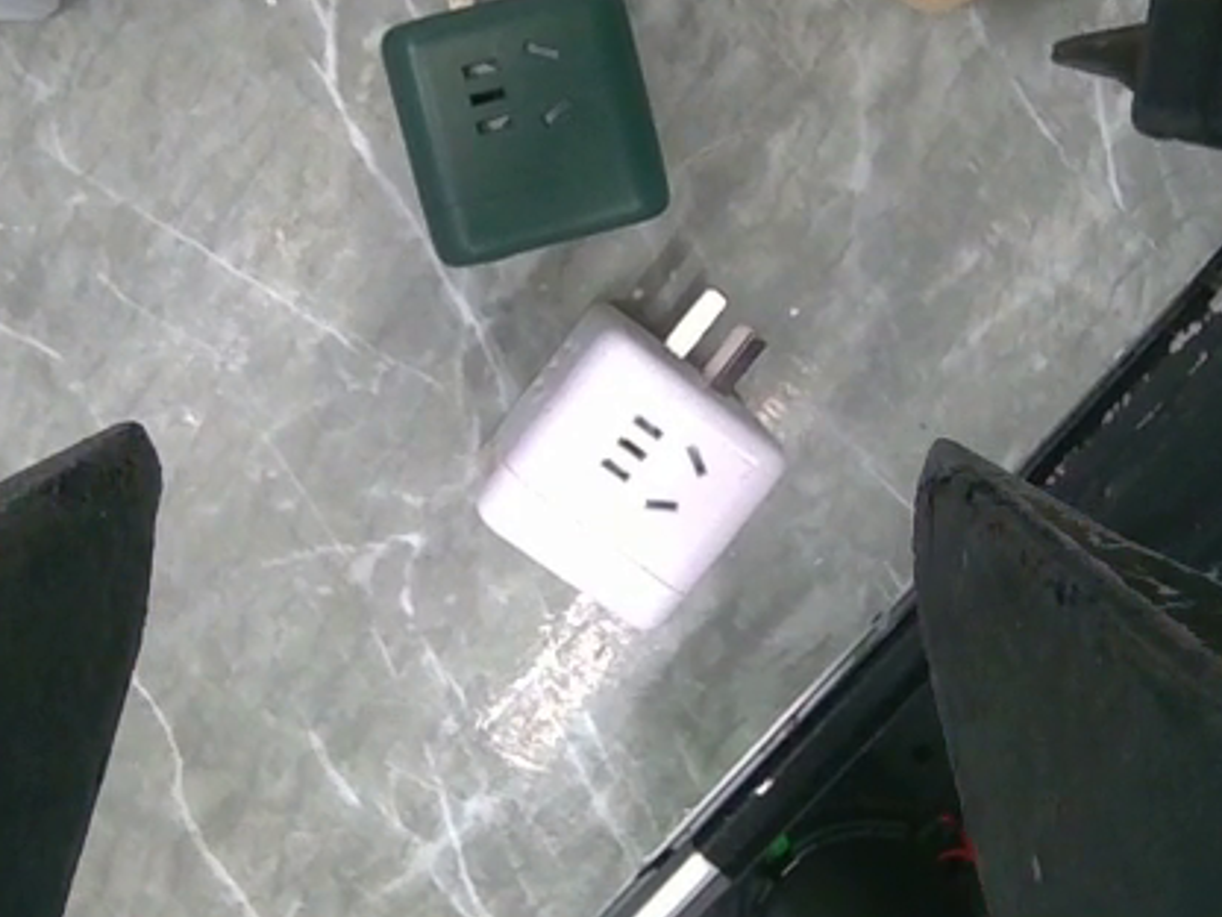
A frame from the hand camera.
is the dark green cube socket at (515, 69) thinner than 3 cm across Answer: nope
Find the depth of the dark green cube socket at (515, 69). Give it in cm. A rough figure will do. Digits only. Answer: 29
